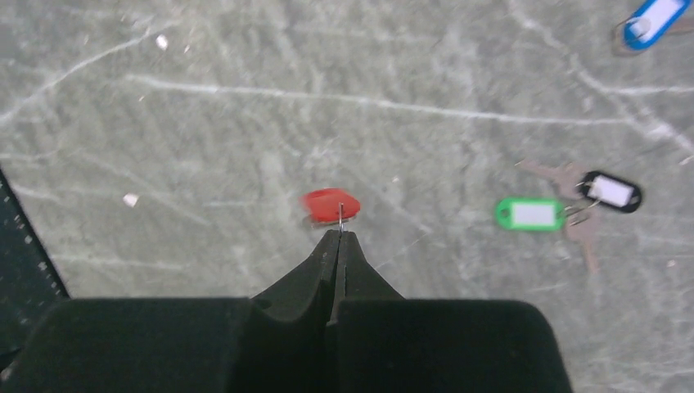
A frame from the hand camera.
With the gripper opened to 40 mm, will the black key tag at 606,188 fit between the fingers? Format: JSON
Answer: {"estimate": true}
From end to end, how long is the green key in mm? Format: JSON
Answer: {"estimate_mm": 49}
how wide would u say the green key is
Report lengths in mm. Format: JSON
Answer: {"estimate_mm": 23}
